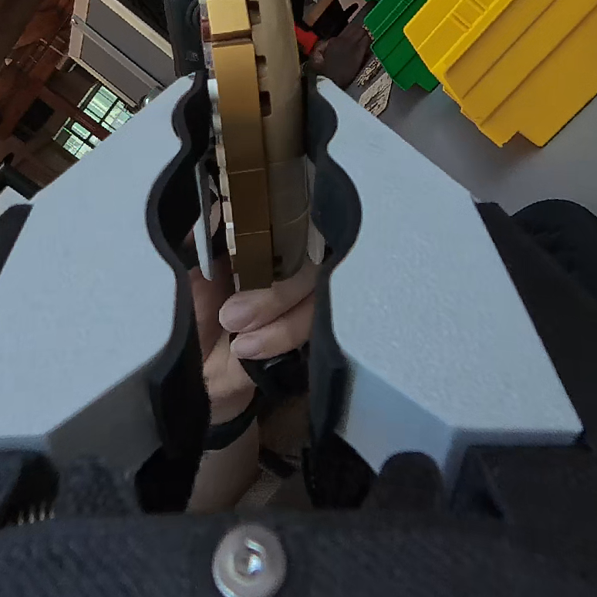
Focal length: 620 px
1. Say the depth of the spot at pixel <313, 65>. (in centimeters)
147.5 centimeters
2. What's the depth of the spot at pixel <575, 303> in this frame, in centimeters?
8.3 centimeters
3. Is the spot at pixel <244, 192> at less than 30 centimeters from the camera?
yes
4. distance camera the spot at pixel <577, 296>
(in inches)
3.3 inches
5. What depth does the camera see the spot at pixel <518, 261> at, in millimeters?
87 millimeters
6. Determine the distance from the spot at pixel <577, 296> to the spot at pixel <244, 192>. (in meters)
0.068 meters
